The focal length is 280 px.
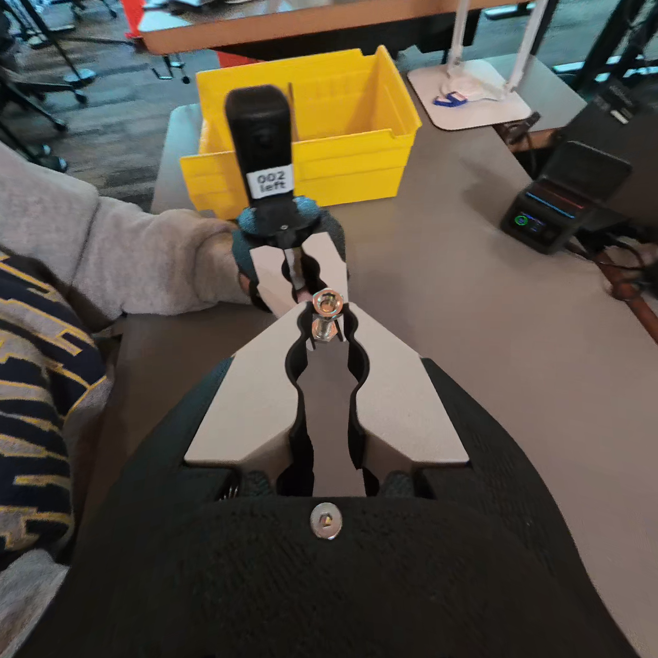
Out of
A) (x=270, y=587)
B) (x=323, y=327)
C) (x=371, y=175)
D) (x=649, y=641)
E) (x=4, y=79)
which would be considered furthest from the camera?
(x=4, y=79)

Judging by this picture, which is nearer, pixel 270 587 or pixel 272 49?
pixel 270 587

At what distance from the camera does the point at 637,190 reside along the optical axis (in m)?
0.362

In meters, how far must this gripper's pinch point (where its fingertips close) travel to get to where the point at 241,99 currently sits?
0.153

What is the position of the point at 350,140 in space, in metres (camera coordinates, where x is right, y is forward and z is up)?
(0.025, 0.318, 0.218)

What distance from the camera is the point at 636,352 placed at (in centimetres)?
28.4

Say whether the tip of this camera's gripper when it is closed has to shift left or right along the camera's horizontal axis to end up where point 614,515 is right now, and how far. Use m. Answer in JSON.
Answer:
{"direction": "right", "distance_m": 0.232}

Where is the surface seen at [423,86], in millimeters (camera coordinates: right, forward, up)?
(185, 541, 476)

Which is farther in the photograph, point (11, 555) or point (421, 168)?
point (421, 168)

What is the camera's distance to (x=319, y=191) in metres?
0.381

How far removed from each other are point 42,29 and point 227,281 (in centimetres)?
388.8

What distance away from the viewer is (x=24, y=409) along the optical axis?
0.721 ft

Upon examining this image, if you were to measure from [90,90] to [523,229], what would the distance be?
3279mm

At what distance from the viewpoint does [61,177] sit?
304mm

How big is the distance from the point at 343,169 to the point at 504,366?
0.302 metres

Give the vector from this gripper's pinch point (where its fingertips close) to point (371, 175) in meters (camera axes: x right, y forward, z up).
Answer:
(0.057, 0.216, 0.192)

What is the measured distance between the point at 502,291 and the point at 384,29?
593 millimetres

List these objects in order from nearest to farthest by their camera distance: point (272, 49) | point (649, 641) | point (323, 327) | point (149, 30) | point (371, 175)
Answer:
point (323, 327) < point (649, 641) < point (371, 175) < point (149, 30) < point (272, 49)

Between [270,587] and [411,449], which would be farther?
[411,449]

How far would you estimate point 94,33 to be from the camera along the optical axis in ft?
8.872

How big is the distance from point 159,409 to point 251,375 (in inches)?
10.36

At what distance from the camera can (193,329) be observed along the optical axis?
332mm

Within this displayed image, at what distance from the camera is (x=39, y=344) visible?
10.15 inches

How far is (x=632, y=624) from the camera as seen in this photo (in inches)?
7.73

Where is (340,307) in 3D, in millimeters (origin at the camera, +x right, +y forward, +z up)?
(6, 145, 11)

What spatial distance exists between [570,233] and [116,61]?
3679 mm

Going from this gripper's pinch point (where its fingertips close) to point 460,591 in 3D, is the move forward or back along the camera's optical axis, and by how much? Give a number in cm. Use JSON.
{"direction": "back", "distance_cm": 11.1}
